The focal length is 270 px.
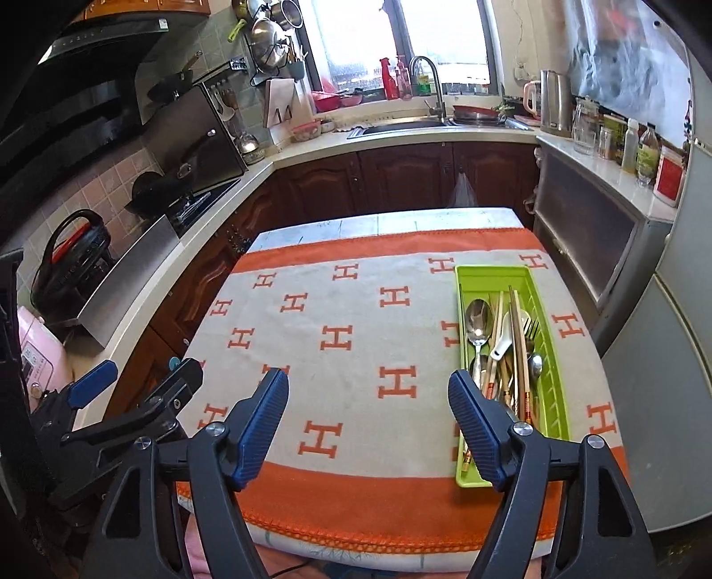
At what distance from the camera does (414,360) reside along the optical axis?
34.6 centimetres

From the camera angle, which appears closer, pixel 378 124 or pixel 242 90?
pixel 242 90

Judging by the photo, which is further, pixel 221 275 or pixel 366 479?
pixel 221 275

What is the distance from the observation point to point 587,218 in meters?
0.594

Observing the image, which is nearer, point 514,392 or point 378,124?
point 514,392

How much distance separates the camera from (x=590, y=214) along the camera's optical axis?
22.66 inches

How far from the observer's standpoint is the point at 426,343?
1.189ft

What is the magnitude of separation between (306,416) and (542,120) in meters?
1.332

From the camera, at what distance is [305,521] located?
0.222 meters

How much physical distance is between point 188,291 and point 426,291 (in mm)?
562

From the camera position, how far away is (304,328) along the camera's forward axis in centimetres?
42.3

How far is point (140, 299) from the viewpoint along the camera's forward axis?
433 millimetres

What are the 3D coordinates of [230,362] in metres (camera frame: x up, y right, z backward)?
(-0.092, -0.225, -0.399)

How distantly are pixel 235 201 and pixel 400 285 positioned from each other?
62.6 cm

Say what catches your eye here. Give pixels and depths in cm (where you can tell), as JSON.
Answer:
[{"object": "sink", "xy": [400, 127]}, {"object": "lime-green utensil tray", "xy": [537, 307], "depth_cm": 31.7}, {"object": "fork", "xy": [531, 332], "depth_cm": 31.6}, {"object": "cloth", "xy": [356, 321], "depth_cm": 41.2}]

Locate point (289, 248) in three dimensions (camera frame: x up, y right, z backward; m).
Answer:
(0.133, -0.183, -0.605)

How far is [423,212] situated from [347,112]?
110.3 cm

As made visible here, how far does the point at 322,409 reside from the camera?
32.1cm
